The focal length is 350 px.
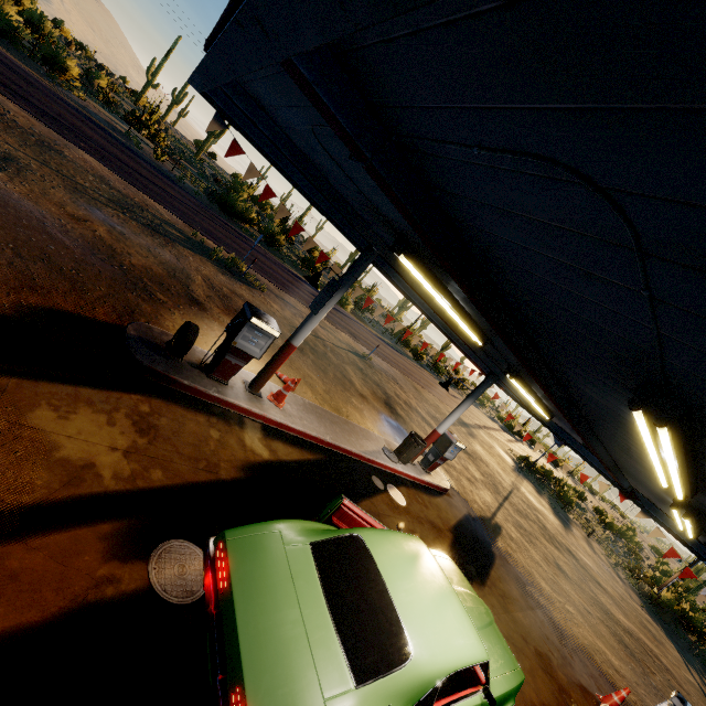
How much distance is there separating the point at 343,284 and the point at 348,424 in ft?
15.3

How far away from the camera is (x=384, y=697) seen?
2.81 metres

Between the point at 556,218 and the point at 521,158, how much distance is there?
364mm

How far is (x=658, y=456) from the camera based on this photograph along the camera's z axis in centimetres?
365

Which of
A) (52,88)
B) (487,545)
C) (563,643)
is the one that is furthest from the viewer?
(52,88)

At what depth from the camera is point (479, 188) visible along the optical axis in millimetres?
2012

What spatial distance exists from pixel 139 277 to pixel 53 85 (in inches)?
756

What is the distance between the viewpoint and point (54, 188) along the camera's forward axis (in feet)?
28.5

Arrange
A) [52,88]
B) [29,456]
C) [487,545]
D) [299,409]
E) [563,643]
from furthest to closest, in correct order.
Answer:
[52,88]
[487,545]
[563,643]
[299,409]
[29,456]

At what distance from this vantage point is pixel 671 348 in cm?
187

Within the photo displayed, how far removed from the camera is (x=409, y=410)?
17875 mm

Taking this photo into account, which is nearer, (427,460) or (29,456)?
(29,456)

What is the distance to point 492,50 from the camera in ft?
3.77

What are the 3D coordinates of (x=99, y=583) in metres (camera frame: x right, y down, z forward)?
(-2.23, 2.03, 3.11)

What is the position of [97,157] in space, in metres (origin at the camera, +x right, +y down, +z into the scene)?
(-9.45, -7.25, 13.06)

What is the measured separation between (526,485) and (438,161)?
93.8 ft

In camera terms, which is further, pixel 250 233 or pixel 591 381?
pixel 250 233

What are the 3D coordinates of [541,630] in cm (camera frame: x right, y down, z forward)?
(482, 711, 905)

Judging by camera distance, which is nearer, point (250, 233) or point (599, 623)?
point (599, 623)

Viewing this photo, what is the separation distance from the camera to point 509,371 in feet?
26.5

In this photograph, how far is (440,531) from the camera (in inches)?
371

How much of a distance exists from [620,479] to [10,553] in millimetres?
11587

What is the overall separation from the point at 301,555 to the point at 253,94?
5.54 meters
